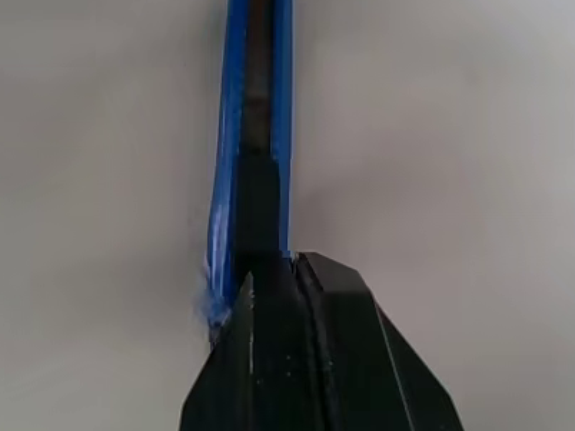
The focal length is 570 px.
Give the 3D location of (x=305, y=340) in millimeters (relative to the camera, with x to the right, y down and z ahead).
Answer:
(2, 15, 67)

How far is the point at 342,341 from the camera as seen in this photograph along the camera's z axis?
0.066 meters

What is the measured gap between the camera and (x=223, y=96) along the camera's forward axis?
4.53 inches

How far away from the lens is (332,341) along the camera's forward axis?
6.6 centimetres

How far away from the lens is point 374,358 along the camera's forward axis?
0.065 metres

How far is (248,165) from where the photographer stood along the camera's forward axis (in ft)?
0.334

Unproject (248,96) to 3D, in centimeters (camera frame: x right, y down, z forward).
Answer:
(-0.8, -2.3, 11.1)

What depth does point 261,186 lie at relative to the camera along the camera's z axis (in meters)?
0.099

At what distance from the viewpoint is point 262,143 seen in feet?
0.348

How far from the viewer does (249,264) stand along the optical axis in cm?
9.3

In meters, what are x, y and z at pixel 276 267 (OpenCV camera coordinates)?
(-0.002, 0.008, 0.083)

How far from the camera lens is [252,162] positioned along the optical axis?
10.2cm
